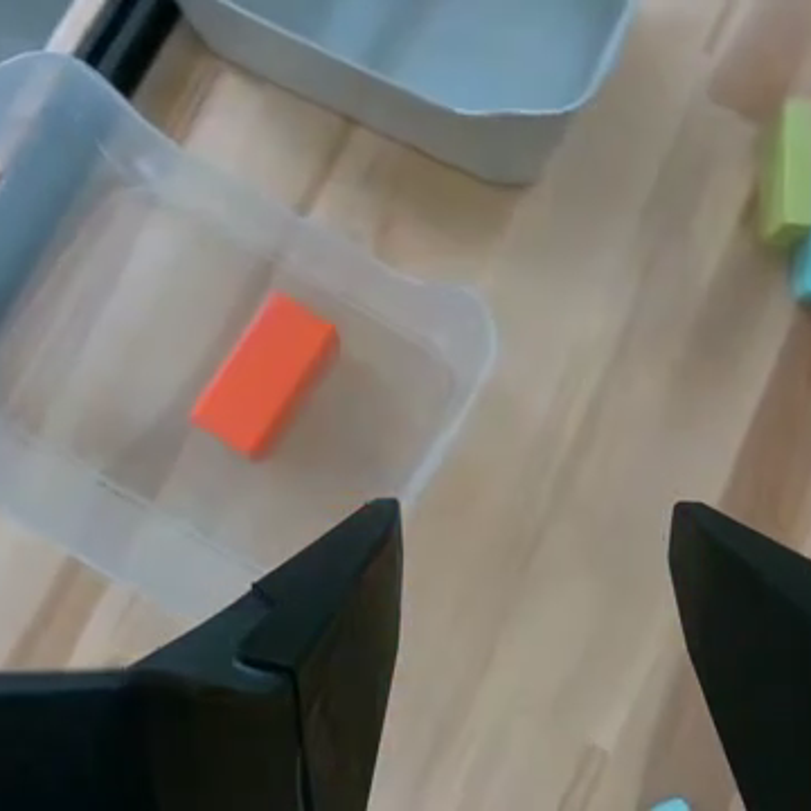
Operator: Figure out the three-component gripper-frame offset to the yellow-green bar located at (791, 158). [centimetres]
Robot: right: 12.5 cm, up: 5.1 cm, forward: 24.9 cm
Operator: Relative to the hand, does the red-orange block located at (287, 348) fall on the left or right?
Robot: left
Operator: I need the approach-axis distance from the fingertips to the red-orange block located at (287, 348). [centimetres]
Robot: 18.1 cm
